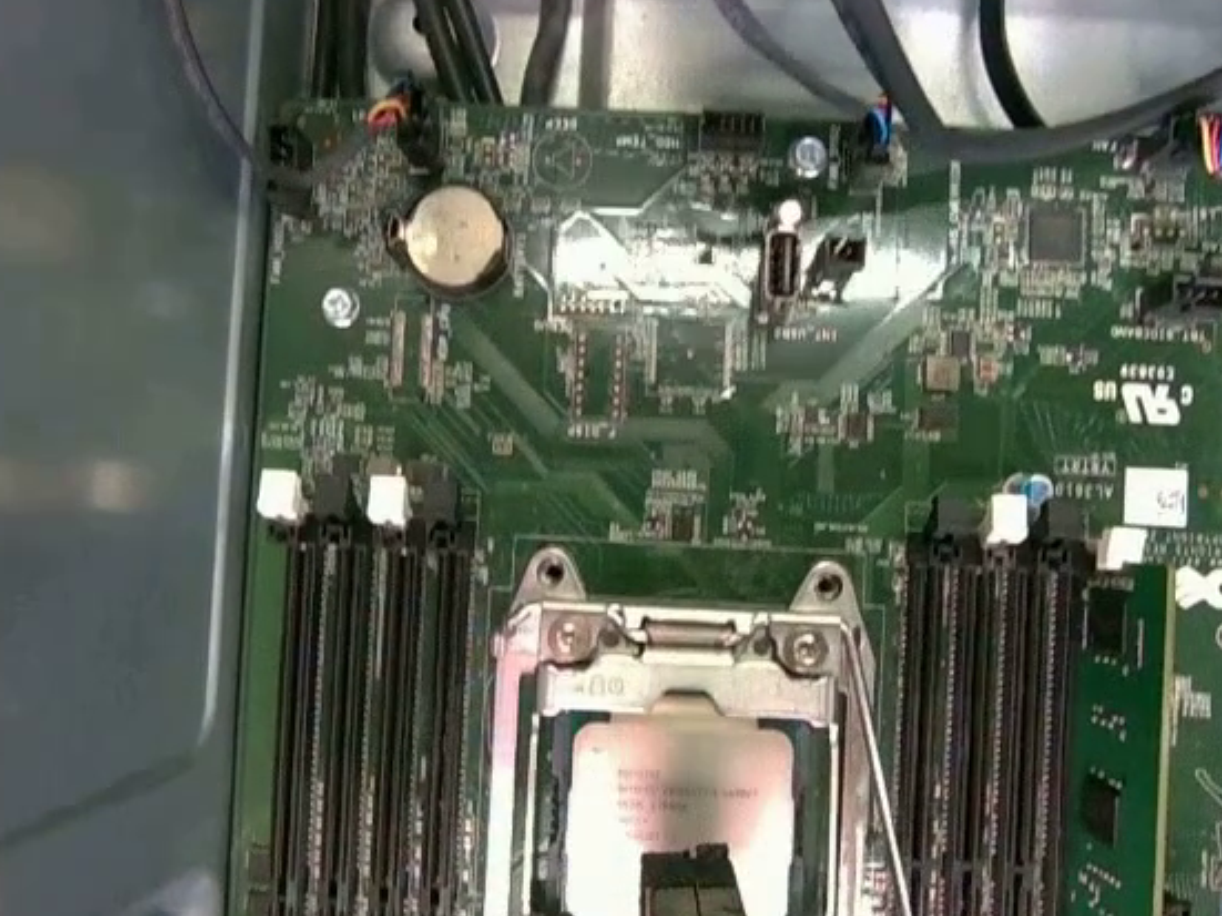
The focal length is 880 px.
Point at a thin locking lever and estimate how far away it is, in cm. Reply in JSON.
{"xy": [879, 790], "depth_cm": 17.4}
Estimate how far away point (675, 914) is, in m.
0.129
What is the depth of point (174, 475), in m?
0.156
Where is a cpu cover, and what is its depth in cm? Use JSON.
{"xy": [528, 744], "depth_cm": 17.4}
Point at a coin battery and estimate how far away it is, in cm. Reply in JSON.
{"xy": [449, 238], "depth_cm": 17.5}
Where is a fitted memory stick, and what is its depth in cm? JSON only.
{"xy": [1105, 810], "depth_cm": 15.8}
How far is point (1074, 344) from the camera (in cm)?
17.9
